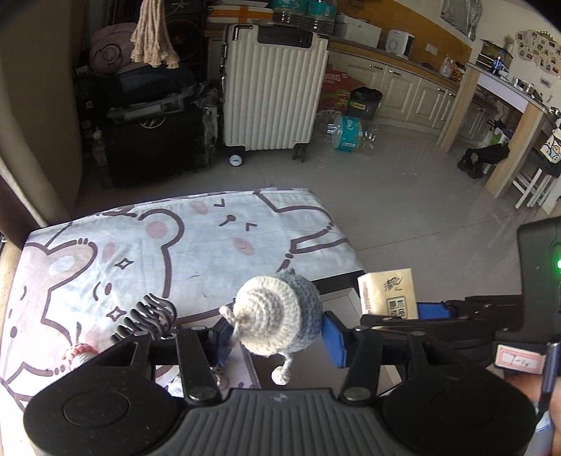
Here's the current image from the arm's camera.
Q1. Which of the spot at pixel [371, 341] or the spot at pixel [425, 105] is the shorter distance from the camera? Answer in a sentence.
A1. Pretty sure it's the spot at pixel [371, 341].

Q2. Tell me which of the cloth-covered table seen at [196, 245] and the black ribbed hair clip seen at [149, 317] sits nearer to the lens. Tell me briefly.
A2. the black ribbed hair clip

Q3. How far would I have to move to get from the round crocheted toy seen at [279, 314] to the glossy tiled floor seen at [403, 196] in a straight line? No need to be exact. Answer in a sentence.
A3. It comes to 104cm.

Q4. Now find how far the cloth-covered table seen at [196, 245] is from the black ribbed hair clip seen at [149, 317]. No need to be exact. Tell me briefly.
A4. Straight line: 18cm.

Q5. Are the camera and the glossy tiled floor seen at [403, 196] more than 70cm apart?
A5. Yes.

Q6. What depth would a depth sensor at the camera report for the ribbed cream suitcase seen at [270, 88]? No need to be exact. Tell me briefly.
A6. Around 76cm.

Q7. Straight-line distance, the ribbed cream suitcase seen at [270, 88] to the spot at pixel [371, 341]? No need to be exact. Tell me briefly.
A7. Straight line: 90cm.

